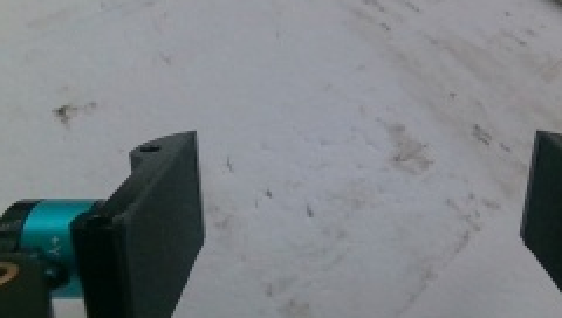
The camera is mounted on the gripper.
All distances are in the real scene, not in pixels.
I'm wondering how far the point at x=235, y=146 is from the point at x=429, y=258. Use a full sentence.
The direct distance between the point at x=429, y=258 and the point at x=235, y=146 works out to 2.8 inches.
I'd like to know how much farther the point at x=436, y=108 is than the point at x=485, y=232 from where the camera is. Use a full sentence.
The distance from the camera to the point at x=436, y=108 exceeds that to the point at x=485, y=232 by 1.3 inches.
I'd like to know which is nearer the camera: the point at x=429, y=258 or the point at x=453, y=106. Use a full sentence.
Looking at the point at x=429, y=258 and the point at x=453, y=106, what sits nearer the lens is the point at x=429, y=258.
